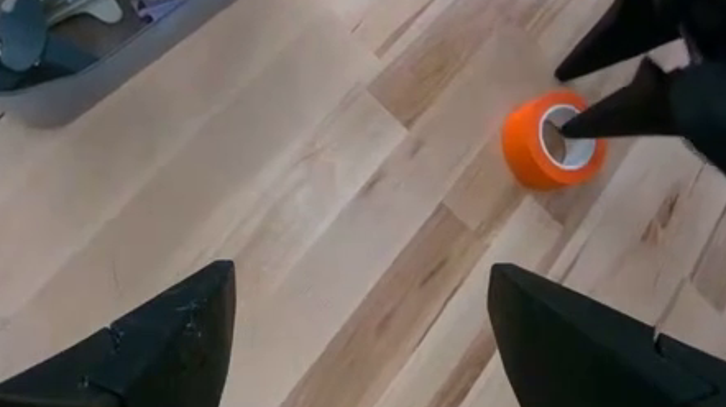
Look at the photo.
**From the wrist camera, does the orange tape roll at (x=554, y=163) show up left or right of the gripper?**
right

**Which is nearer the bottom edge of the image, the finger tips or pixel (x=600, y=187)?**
the finger tips

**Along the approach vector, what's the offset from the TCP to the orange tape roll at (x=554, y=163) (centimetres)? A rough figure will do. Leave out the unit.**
23

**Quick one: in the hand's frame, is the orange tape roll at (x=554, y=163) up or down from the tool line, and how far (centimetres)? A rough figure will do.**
down 4

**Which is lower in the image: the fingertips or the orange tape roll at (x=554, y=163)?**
the fingertips

